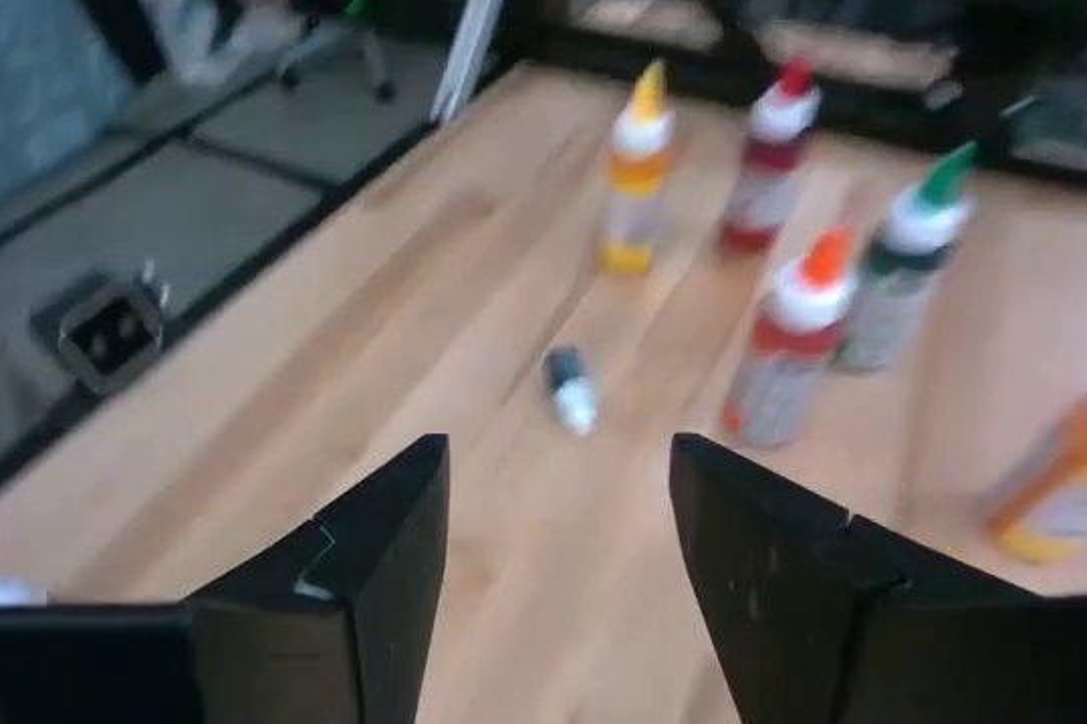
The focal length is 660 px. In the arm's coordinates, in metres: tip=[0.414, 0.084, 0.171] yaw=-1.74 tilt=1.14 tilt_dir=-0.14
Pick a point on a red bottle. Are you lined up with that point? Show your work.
Red bottle: at (781, 119)
Spot straight below the gripper: below the picture
Offset right in the picture ≈ 0.131 m
Offset up in the picture ≈ 0.275 m
Picture right, in the arm's axes = (cos(yaw), sin(yaw)) = (cos(-1.74), sin(-1.74)) = (-0.168, -0.986)
Picture up, in the arm's axes = (-sin(yaw), cos(yaw)) = (0.986, -0.168)
Move = offset right * picture right + offset up * picture up = 0.131 * (-0.168, -0.986) + 0.275 * (0.986, -0.168) = (0.249, -0.175) m
Goal = tip + move = (0.414, 0.084) + (0.249, -0.175) = (0.663, -0.091) m
Distance to move = sqrt(0.249^2 + (-0.175)^2) = 0.304 m
Lined up (within 0.02 m)? 0.304 >= 0.02, so no
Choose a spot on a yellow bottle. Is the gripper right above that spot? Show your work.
Yellow bottle: at (642, 128)
Spot straight below the gripper: below the picture
Offset right in the picture ≈ 0.053 m
Offset up in the picture ≈ 0.260 m
Picture right, in the arm's axes = (cos(yaw), sin(yaw)) = (cos(-1.74), sin(-1.74)) = (-0.168, -0.986)
Picture up, in the arm's axes = (-sin(yaw), cos(yaw)) = (0.986, -0.168)
Move = offset right * picture right + offset up * picture up = 0.053 * (-0.168, -0.986) + 0.260 * (0.986, -0.168) = (0.247, -0.096) m
Goal = tip + move = (0.414, 0.084) + (0.247, -0.096) = (0.661, -0.012) m
Distance to move = sqrt(0.247^2 + (-0.096)^2) = 0.265 m
Lined up (within 0.02 m)? 0.265 >= 0.02, so no
